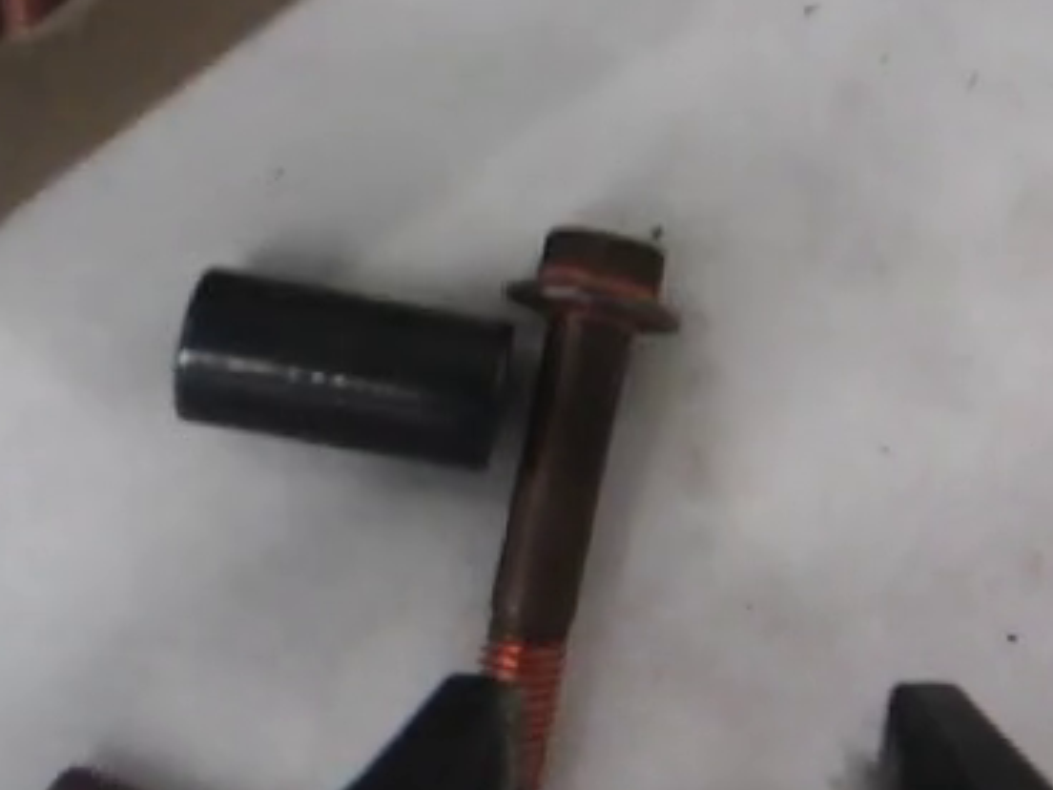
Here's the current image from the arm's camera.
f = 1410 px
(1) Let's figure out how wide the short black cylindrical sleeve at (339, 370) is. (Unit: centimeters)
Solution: 1.7 centimeters
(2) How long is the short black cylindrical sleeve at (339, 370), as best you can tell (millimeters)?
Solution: 35 millimeters
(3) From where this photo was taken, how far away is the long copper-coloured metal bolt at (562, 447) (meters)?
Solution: 0.159 meters
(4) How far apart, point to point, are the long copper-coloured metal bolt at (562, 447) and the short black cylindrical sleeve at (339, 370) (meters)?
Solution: 0.026 meters
